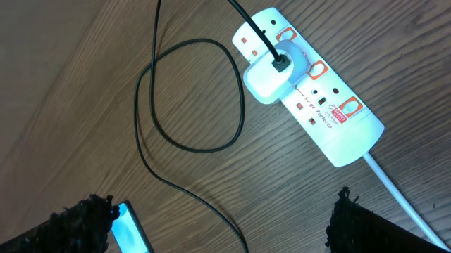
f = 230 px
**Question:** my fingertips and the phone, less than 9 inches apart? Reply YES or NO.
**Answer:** NO

